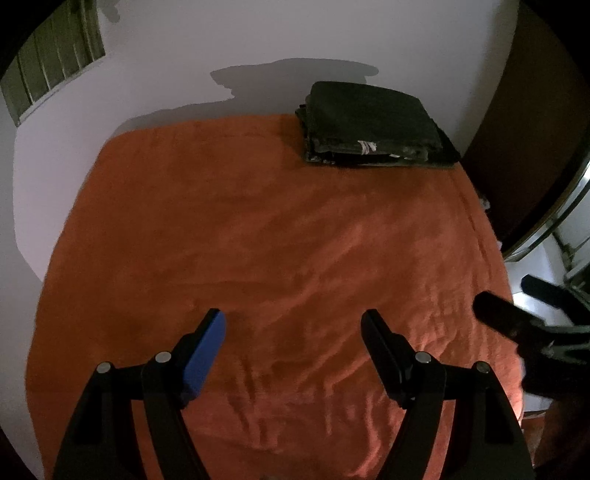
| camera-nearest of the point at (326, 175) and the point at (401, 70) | The point at (326, 175). |
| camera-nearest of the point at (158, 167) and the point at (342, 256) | The point at (342, 256). |
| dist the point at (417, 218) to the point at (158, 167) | 75.2 cm. |
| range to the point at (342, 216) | 50.9 cm. |
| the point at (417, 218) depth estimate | 51.9 cm. |
